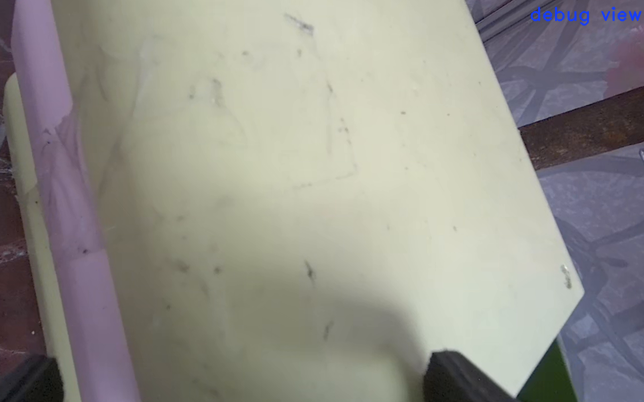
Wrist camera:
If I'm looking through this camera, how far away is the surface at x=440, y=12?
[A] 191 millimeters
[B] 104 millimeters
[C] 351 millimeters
A
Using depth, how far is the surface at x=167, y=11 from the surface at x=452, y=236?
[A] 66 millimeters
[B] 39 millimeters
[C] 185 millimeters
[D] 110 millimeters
D
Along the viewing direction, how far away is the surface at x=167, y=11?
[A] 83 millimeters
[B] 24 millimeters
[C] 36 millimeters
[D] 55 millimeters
A
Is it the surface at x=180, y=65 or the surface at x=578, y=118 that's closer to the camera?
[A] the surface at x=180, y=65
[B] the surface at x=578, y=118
A
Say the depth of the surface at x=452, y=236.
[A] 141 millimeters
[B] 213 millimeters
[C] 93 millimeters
A
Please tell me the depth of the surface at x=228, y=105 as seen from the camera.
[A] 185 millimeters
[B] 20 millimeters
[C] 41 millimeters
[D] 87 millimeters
D
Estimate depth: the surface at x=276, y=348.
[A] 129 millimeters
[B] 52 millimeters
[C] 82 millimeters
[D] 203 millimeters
C
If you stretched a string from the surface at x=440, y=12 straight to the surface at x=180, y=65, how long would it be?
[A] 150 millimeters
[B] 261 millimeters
A
